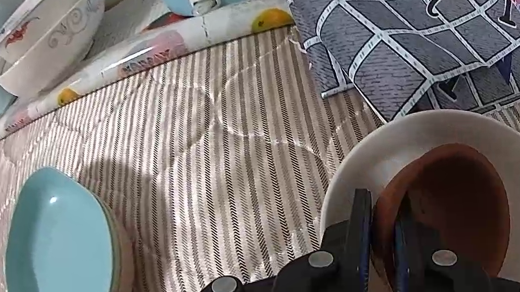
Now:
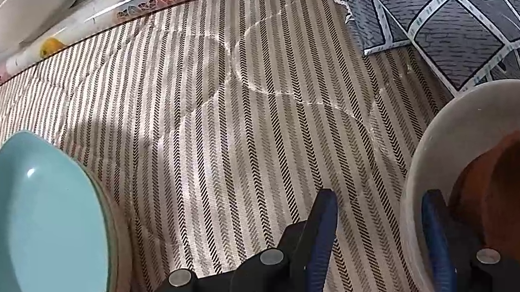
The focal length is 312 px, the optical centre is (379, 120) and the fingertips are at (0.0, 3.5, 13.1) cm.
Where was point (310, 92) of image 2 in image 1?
[276, 133]
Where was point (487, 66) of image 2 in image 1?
[413, 100]
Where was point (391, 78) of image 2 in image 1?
[347, 117]
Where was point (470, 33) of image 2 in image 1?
[397, 72]
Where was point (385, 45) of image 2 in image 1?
[339, 87]
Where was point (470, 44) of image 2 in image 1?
[397, 81]
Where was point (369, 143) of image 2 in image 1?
[325, 175]
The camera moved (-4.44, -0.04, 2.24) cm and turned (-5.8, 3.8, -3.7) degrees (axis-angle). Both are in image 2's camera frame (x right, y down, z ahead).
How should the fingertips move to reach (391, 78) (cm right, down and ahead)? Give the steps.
Same point in image 1: (347, 117)
Lens distortion: small
With the camera's turn undone = (347, 117) rotated by (5.8, -3.8, 3.7) degrees = (327, 82)
Shift in x = 327 − 391 = -64 px
Pixels from centre = 327 − 379 = -52 px
Depth = (focal length × move right − pixels from centre × move ahead) / shift = (312 × (-4.44) − (-52) × 2.24) / (-64) = (-1385.28 − (-116.48)) / (-64) = -1268.8 / (-64) = 19.8 cm
Right of the camera = (x − centre x) × depth / focal length = (391 − 379) × 19.8 / 312 = 0.8 cm
Down from the camera = (y − centre y) × depth / focal length = (78 − 120) × 19.8 / 312 = -2.7 cm
Offset = (right, down, depth) − fingertips = (0.8, -2.7, 19.8) − (0.0, 3.5, 13.1) = (0.8, -6.2, 6.7) cm
Is that point where the fingertips would close? no
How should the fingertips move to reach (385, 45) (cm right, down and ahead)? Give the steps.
Same point in image 1: (339, 87)
Lens distortion: small
With the camera's turn undone = (339, 87) rotated by (5.8, -3.8, 3.7) degrees = (320, 51)
Shift in x = 320 − 385 = -65 px
Pixels from centre = 320 − 379 = -59 px
Depth = (focal length × move right − pixels from centre × move ahead) / shift = (312 × (-4.44) − (-59) × 2.24) / (-65) = (-1385.28 − (-132.16)) / (-65) = -1253.12 / (-65) = 19.3 cm
Right of the camera = (x − centre x) × depth / focal length = (385 − 379) × 19.3 / 312 = 0.4 cm
Down from the camera = (y − centre y) × depth / focal length = (45 − 120) × 19.3 / 312 = -4.6 cm
Offset = (right, down, depth) − fingertips = (0.4, -4.6, 19.3) − (0.0, 3.5, 13.1) = (0.4, -8.1, 6.2) cm
Is that point where the fingertips would close? no
